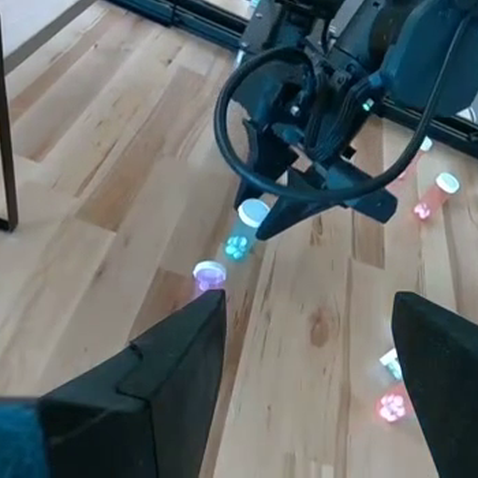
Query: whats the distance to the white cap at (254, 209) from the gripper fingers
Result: 27.3 centimeters
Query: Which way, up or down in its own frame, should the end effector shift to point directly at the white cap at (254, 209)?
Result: down
